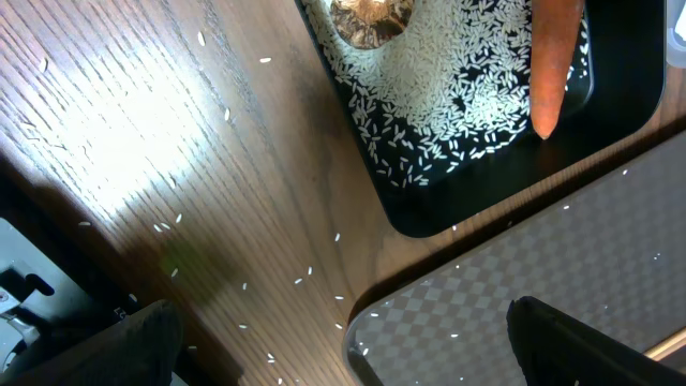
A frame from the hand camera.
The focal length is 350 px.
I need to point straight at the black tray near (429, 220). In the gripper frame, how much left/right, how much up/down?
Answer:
right by 0.052 meters, then down by 0.037 meters
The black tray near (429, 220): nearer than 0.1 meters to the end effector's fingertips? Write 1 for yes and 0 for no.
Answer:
0
